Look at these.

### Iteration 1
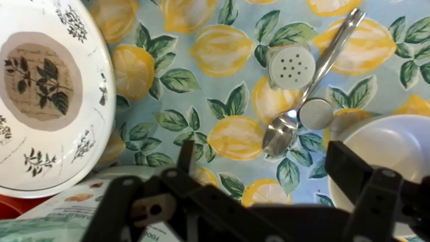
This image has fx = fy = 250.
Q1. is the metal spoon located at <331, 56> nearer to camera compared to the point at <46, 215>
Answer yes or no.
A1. No

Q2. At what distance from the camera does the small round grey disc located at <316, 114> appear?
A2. 0.323 m

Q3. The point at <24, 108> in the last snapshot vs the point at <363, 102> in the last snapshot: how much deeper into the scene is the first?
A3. 0.073 m


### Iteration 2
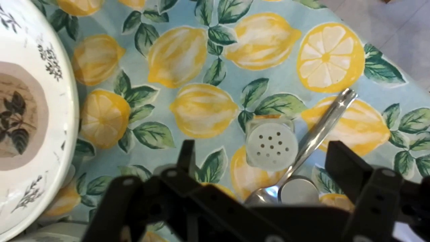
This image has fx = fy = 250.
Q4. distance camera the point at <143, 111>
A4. 0.317 m

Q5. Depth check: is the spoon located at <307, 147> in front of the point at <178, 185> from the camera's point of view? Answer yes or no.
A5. No

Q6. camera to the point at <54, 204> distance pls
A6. 0.332 m

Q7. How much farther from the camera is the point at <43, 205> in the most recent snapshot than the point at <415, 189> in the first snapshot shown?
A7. 0.156 m

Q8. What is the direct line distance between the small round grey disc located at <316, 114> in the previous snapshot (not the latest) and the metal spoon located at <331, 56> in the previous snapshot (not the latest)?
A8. 0.074 m

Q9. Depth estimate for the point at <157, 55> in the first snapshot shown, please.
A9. 0.345 m

